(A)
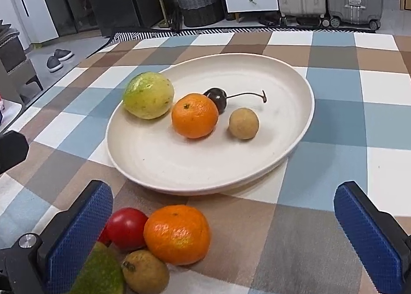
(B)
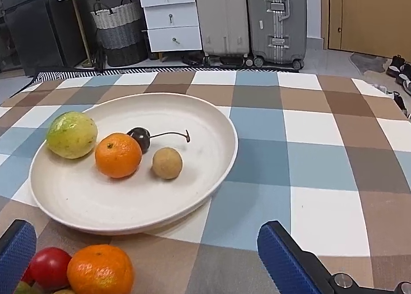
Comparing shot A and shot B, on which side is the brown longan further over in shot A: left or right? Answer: right
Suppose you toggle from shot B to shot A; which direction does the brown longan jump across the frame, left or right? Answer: right
